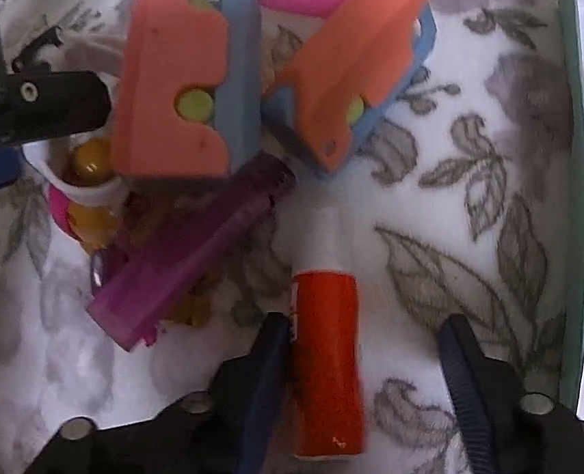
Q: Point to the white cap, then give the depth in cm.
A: column 323, row 241, 13.6 cm
